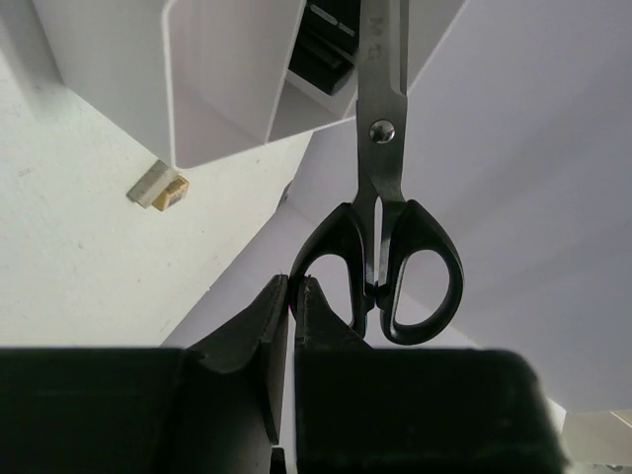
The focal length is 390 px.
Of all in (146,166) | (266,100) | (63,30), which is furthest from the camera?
(146,166)

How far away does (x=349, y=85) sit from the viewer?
0.21 meters

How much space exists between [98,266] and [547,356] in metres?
0.97

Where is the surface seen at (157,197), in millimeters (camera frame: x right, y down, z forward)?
(-133, -39, 341)

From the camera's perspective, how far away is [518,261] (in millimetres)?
752

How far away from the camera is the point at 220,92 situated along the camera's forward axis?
0.20m

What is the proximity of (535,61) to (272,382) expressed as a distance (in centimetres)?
58.4

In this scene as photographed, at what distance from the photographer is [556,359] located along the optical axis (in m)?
0.89

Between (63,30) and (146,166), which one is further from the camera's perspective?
(146,166)

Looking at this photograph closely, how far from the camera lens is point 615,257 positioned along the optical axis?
0.63 meters

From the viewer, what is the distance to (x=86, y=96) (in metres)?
0.18

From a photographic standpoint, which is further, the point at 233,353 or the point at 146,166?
the point at 146,166

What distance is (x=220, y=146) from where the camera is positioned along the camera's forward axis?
203 millimetres

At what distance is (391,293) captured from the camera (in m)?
0.15

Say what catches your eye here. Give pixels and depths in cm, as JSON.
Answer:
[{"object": "black-handled steel scissors", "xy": [383, 168], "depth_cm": 13.3}]

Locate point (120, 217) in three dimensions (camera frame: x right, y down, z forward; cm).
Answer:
(-15.6, -1.9, 32.0)

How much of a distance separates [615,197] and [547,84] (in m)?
0.20

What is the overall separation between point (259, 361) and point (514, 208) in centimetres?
71.4
